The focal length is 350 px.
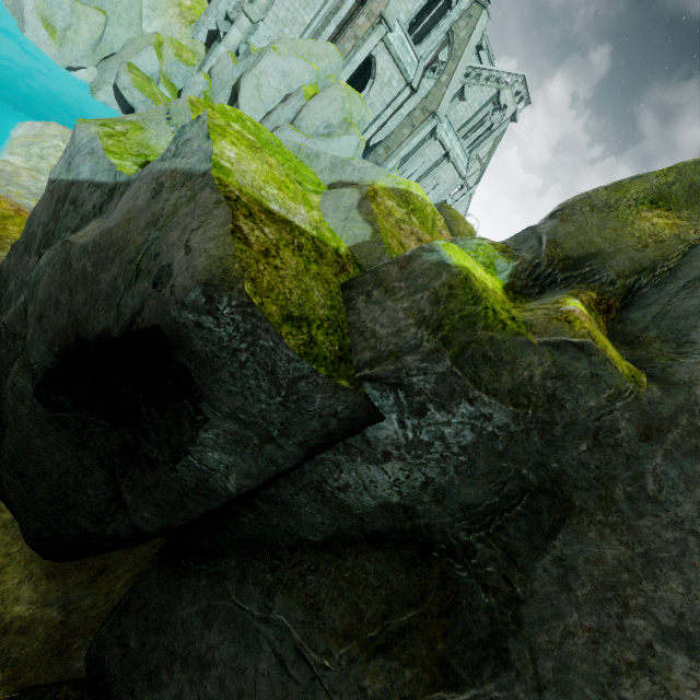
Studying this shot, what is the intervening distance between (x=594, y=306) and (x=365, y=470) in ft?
5.80

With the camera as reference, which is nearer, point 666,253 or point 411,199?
point 666,253

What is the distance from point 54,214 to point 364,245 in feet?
10.4

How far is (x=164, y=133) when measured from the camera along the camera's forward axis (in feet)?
11.9

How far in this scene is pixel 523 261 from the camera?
8.25 ft

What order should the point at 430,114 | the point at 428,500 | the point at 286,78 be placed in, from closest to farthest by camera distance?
1. the point at 428,500
2. the point at 286,78
3. the point at 430,114

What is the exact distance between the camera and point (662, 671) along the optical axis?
1.44m

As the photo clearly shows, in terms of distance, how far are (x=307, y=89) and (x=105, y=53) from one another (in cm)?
1220

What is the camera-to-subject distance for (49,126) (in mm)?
13531

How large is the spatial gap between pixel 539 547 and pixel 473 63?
35.0 metres

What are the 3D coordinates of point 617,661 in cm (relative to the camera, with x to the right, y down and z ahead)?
(116, 135, 151)

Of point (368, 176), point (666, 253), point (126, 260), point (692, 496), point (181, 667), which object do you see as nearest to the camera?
point (692, 496)

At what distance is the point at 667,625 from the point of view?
1.47 m

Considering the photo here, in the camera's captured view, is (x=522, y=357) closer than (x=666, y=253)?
Yes

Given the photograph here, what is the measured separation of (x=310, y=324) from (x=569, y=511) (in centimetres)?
162

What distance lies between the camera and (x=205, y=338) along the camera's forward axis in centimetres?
163

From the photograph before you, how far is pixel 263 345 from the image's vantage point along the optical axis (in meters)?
1.65

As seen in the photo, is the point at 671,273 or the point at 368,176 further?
the point at 368,176

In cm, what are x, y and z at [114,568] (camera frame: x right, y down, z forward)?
(-251, 233, 373)

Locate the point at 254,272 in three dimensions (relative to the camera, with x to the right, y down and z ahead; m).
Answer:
(-0.43, -0.35, 1.58)

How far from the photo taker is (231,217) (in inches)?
63.3

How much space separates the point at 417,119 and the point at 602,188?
84.9 ft

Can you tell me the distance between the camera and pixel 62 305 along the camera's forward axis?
2.35 m
